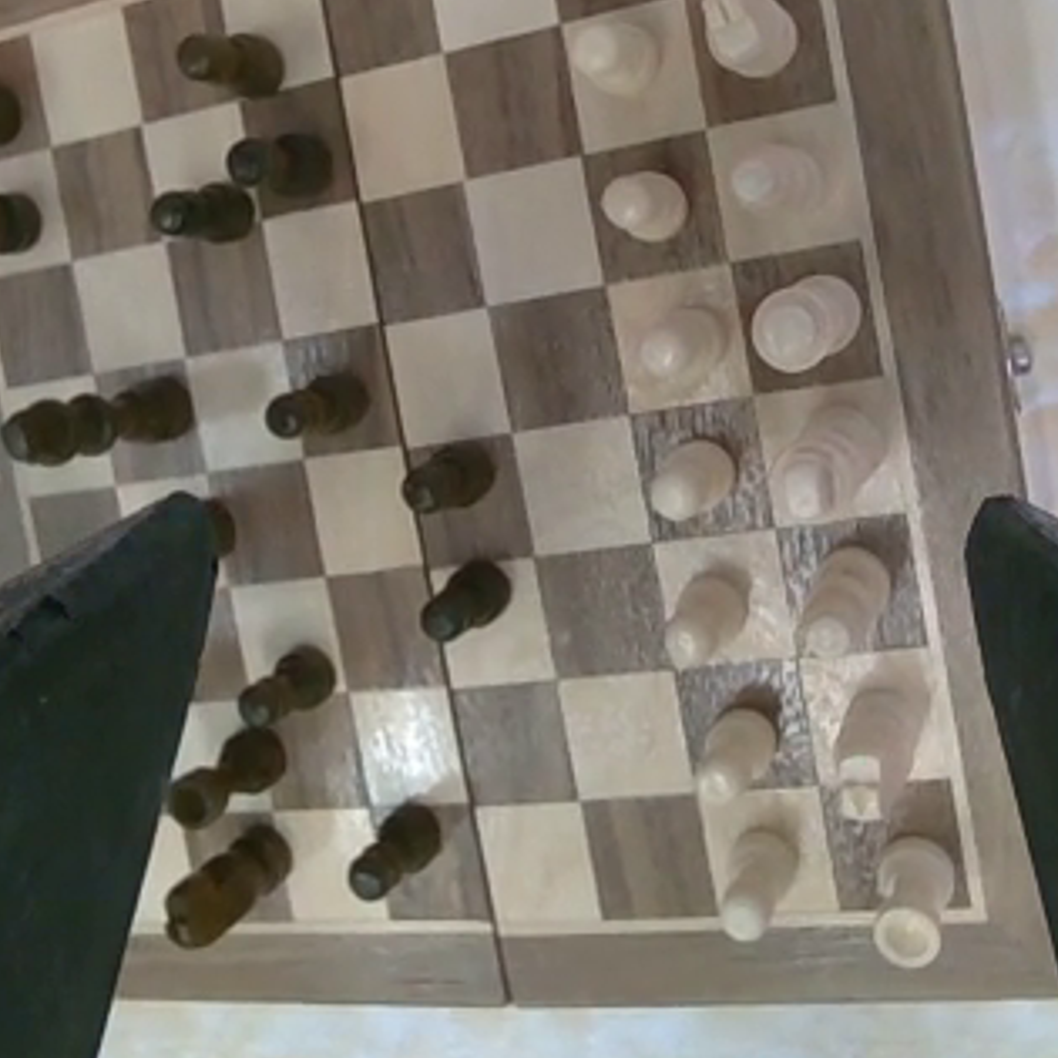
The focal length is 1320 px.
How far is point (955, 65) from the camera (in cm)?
28.3
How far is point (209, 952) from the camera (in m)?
0.36
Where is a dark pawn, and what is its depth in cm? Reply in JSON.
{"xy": [411, 838], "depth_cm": 32.7}
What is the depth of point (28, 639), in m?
0.10
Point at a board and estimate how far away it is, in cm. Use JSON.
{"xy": [458, 270], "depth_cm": 31.8}
